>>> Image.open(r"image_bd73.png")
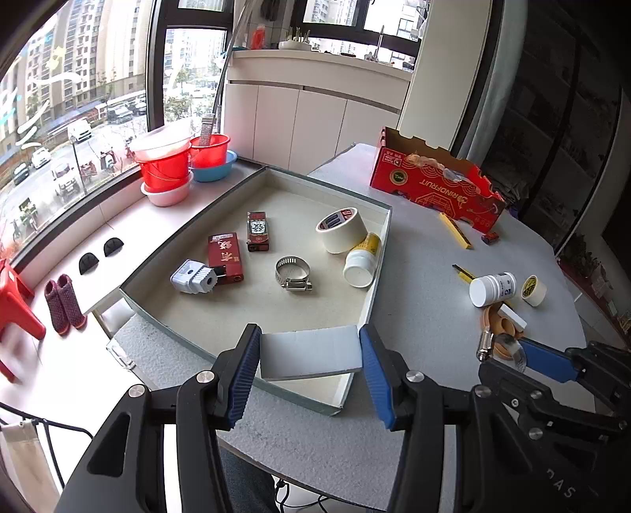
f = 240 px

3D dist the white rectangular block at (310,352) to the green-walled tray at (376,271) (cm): 15.4
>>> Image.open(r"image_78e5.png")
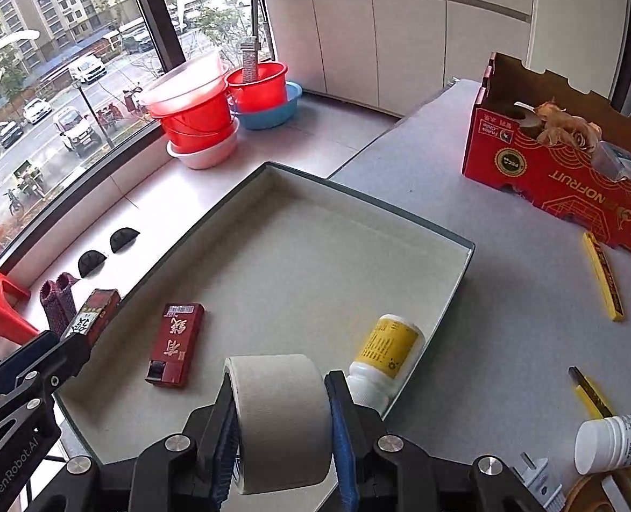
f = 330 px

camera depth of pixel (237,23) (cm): 135.6
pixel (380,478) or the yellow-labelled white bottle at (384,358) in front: pixel (380,478)
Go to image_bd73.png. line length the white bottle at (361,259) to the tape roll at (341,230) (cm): 3.8
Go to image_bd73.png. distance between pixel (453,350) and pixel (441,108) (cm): 104.2
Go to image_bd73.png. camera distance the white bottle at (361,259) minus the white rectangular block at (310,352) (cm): 13.4
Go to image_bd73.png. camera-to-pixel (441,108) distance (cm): 76.3
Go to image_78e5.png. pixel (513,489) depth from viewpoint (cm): 5.1
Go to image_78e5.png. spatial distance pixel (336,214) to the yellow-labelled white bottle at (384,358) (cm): 15.7
